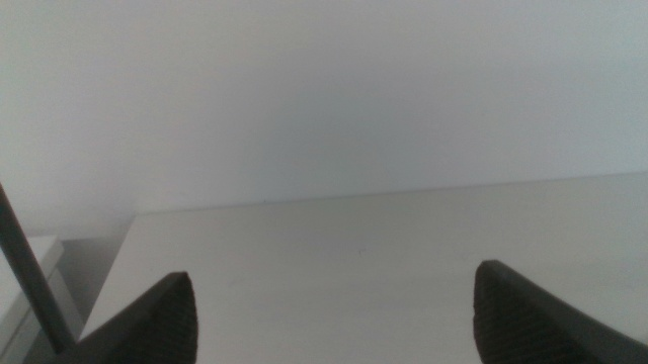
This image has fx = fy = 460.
the dark pole distance (gripper tips): 0.363 m
